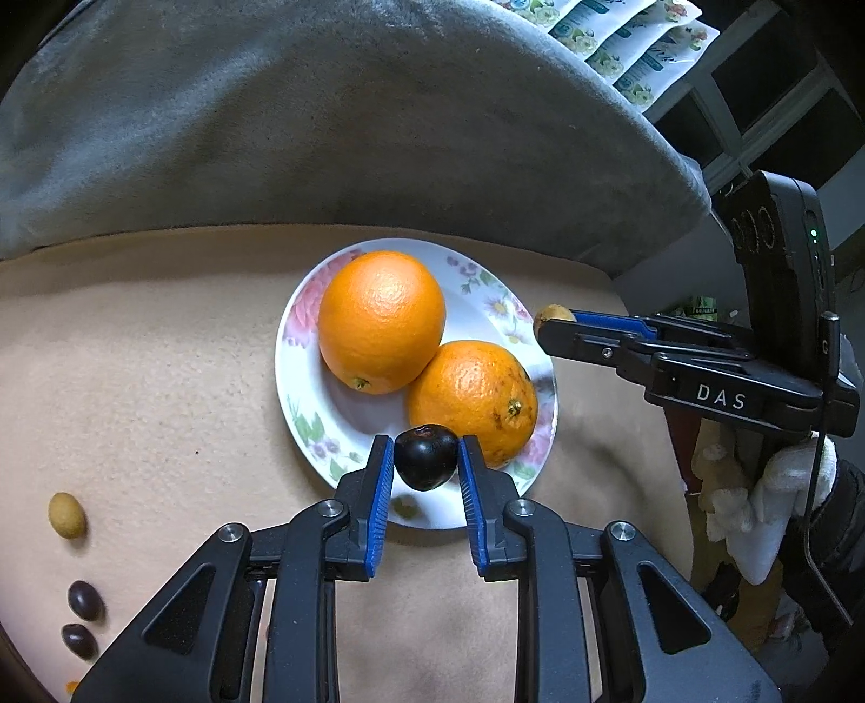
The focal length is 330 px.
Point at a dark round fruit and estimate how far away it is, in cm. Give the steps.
Location: (426, 460)
Edges: (422, 491), (428, 424)
Span in pixels = √((428 - 422)² + (491 - 424)²) = 67 px
Physical span ≈ 2.4 cm
Distance = focal length × physical span / span in pixels = 330 × 2.4 / 67 = 11.8 cm
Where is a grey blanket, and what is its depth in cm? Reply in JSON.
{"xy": [325, 136], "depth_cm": 13.5}
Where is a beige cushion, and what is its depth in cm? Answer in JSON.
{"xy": [162, 379], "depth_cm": 14.0}
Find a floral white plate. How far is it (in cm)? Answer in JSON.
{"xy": [295, 373], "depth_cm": 15.4}
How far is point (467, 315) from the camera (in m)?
0.232
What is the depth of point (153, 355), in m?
0.141
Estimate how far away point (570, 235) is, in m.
0.286
